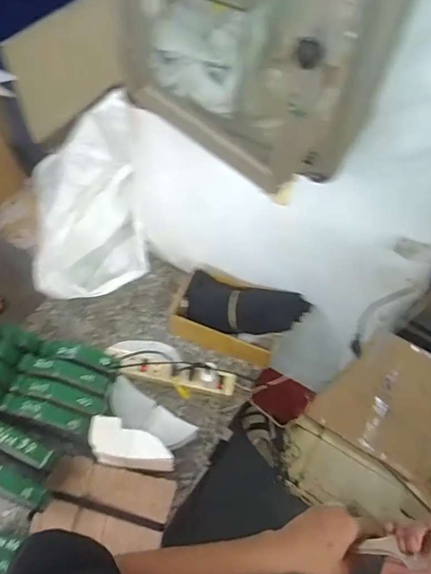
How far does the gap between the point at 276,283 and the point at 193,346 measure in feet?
0.841

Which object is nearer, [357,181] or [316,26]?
[316,26]

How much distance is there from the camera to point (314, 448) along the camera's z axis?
1.665 meters

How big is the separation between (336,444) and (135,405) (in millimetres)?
1065

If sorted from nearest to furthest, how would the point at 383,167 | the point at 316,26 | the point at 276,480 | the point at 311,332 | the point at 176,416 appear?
1. the point at 316,26
2. the point at 383,167
3. the point at 176,416
4. the point at 311,332
5. the point at 276,480

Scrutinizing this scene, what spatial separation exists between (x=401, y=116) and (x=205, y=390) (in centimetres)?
65.0

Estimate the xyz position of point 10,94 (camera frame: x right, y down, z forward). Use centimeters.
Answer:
(-96.3, -90.7, 203.6)

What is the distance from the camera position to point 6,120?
2.099 m

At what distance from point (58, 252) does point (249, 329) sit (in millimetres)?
490

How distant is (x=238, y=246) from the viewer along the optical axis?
1088 millimetres

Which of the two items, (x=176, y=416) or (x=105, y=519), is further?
(x=176, y=416)

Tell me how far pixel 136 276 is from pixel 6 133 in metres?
1.498

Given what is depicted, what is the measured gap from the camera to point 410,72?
0.605 m

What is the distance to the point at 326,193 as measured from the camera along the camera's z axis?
0.850 meters

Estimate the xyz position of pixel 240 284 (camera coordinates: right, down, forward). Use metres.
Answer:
(0.061, -0.005, 1.031)

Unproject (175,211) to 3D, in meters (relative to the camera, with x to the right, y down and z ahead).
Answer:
(-0.104, -0.197, 1.129)

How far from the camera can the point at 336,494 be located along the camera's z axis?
1617 millimetres

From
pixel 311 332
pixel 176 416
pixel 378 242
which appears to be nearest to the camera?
pixel 378 242

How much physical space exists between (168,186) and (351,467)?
4.176 ft

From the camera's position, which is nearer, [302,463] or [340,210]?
[340,210]

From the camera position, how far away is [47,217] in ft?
3.705

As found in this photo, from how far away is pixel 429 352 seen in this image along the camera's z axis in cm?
182.1

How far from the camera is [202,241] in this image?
1133 mm
